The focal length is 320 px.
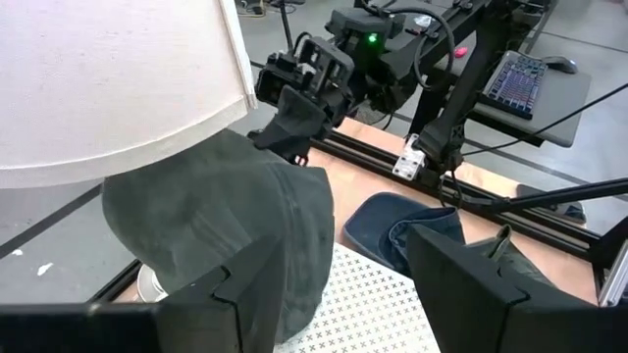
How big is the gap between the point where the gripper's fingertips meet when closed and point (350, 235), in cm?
51.7

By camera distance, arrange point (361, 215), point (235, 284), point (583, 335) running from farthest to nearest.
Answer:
1. point (361, 215)
2. point (235, 284)
3. point (583, 335)

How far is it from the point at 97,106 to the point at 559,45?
5.123 metres

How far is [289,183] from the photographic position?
303 mm

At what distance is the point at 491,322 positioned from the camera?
63 mm

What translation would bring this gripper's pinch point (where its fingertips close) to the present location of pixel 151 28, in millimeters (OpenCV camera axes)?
(-104, -105, 70)

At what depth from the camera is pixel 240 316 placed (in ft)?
0.201

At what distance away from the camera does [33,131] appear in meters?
0.173

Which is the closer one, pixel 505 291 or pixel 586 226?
pixel 505 291

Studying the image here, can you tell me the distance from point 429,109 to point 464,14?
553mm

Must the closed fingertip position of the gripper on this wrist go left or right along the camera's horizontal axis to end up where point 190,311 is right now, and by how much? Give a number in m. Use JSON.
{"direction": "left", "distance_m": 0.027}

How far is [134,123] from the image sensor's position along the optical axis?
195 mm

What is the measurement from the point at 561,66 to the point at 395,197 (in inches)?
41.26

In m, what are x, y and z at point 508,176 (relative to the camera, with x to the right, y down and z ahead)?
(1.330, -0.019, 2.180)

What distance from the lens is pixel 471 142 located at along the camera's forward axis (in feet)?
7.908

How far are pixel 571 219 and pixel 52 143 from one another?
923 millimetres

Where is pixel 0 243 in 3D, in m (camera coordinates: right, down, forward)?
(-1.402, 0.284, 1.397)

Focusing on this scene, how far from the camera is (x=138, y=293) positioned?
0.500 metres

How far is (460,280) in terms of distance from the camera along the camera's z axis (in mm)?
73

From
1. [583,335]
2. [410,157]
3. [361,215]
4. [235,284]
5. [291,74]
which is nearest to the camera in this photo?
[583,335]

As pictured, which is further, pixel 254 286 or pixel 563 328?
pixel 254 286

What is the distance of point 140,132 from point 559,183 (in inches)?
105.07

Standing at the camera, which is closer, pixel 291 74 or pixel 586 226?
pixel 291 74

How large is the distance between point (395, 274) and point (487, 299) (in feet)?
1.265

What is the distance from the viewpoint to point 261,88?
1.282 ft

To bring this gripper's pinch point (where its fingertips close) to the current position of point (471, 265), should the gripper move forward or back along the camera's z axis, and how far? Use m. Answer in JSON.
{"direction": "back", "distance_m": 0.036}

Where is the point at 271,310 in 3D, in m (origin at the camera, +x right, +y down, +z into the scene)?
(-0.012, 0.034, 0.083)
